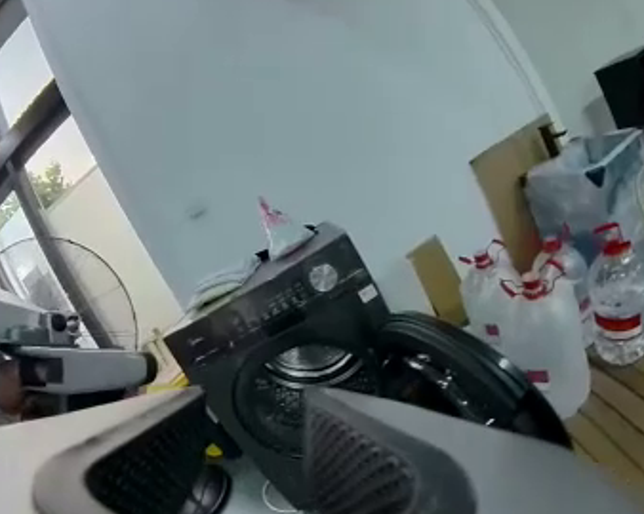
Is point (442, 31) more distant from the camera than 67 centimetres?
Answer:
Yes.
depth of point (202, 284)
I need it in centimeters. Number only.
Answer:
87
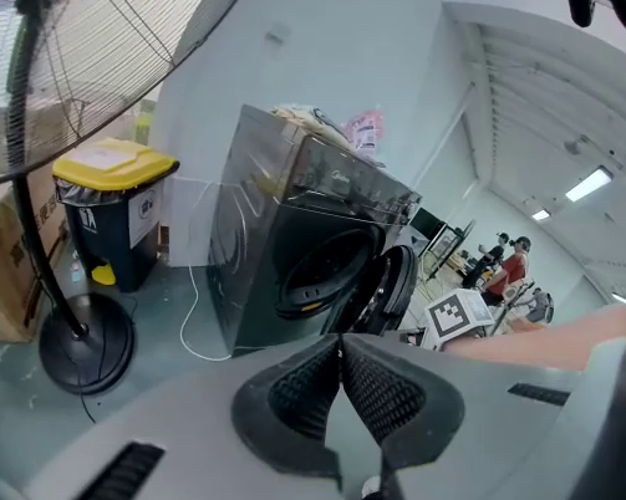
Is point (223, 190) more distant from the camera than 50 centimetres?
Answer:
Yes.
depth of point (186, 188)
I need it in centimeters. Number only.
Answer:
69
